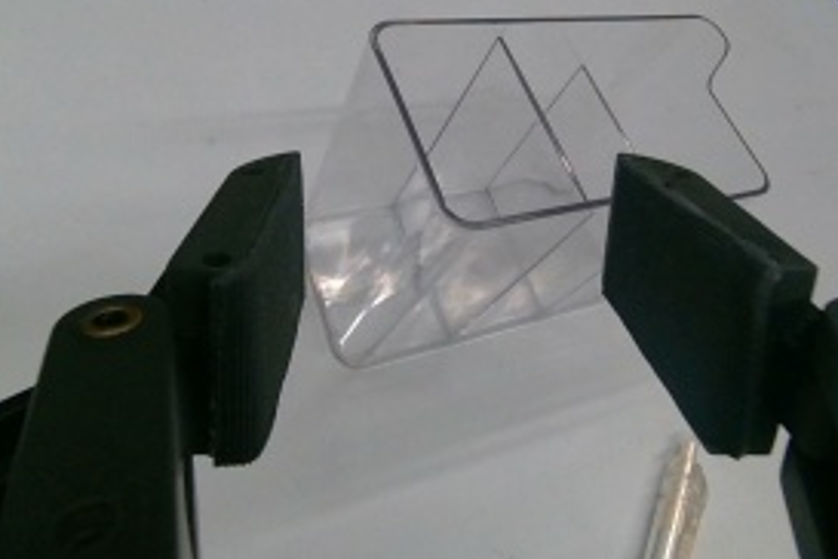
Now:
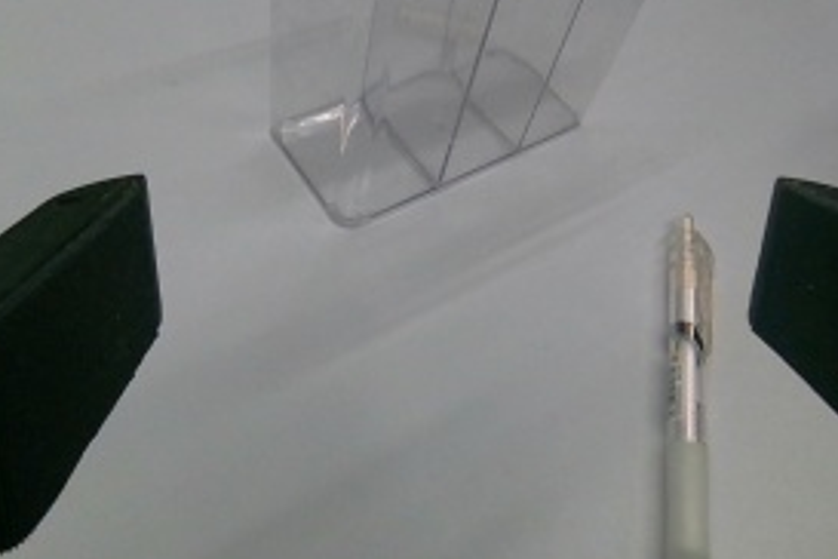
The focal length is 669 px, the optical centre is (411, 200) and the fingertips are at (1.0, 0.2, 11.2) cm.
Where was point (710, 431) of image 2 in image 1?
out of view
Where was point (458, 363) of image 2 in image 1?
[419, 554]
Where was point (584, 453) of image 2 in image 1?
out of view
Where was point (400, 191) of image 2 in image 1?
[412, 336]
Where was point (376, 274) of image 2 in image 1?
[362, 426]
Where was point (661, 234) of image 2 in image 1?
[660, 449]
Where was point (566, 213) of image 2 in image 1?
[572, 400]
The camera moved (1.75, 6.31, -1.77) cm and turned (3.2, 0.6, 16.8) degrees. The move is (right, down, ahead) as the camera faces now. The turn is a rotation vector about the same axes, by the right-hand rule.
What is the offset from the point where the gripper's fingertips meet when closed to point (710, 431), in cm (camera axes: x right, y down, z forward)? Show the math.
Match in image 1: out of view, so can't triangulate
Depth ~ 21.3 cm
Right of the camera = (x - centre x) * depth / focal length = (710 - 411) * 21.3 / 669 = 9.5 cm
Down from the camera = (y - centre y) * depth / focal length = (431 - 200) * 21.3 / 669 = 7.4 cm
Offset = (right, down, depth) - fingertips = (9.5, 7.4, 21.3) - (1.0, 0.2, 11.2) = (8.5, 7.2, 10.1) cm
Between the fingers? no
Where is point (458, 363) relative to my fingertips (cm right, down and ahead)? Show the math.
Match in image 1: (419, 554)
Lens distortion: small
Without the rotation = (419, 554) rotated by (-3.2, -0.6, -16.8) degrees = (523, 585)
Disparity in y = 585 - 363 = 222 px
Pixels from centre = 585 - 200 = 385 px
Depth = (focal length * move down - pixels from centre * move ahead) / disparity = (669 * 6.31 - 385 * (-1.77)) / 222 = (4221.39 - (-681.45)) / 222 = 4902.84 / 222 = 22.1 cm
Right of the camera = (x - centre x) * depth / focal length = (458 - 411) * 22.1 / 669 = 1.6 cm
Down from the camera = (y - centre y) * depth / focal length = (363 - 200) * 22.1 / 669 = 5.4 cm
Offset = (right, down, depth) - fingertips = (1.6, 5.4, 22.1) - (1.0, 0.2, 11.2) = (0.6, 5.2, 10.9) cm
Between the fingers? no
